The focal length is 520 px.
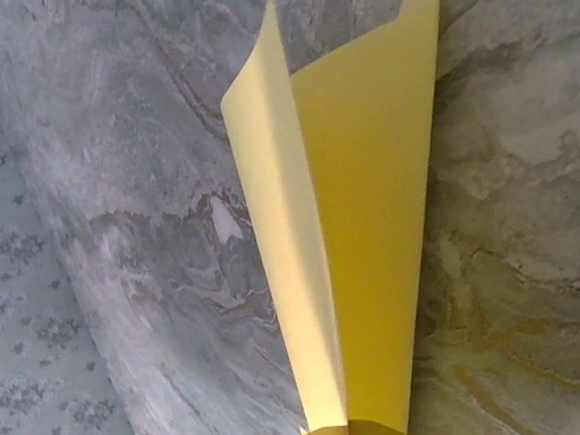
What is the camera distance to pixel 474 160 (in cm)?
8.8

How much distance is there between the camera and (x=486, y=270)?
93mm

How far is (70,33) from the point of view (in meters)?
0.272

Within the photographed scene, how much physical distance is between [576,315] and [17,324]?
69.8 cm

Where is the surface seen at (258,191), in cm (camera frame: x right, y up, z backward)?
(-0.9, 0.8, -15.7)

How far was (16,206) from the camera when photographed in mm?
671

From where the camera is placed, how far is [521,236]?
8.4 centimetres

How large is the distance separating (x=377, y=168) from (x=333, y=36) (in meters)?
0.030

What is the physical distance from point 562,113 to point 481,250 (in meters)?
0.030

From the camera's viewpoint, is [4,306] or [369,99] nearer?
[369,99]

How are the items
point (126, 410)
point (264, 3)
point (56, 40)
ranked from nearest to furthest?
point (264, 3) → point (56, 40) → point (126, 410)

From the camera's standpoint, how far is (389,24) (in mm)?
90

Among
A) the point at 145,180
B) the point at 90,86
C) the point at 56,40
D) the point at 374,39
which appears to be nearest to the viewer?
the point at 374,39

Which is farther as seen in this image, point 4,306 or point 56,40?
point 4,306

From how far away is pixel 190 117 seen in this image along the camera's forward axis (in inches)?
7.20

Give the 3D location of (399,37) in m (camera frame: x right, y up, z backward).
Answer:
(0.019, 0.031, -0.089)

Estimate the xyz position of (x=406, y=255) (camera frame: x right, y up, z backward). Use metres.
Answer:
(0.024, -0.008, -0.105)

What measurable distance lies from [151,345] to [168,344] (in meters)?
0.052

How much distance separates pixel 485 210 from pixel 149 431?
0.538m

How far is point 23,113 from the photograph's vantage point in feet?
1.578

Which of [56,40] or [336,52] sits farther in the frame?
[56,40]

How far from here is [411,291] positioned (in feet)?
0.356

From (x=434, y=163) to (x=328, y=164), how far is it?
2.2 centimetres
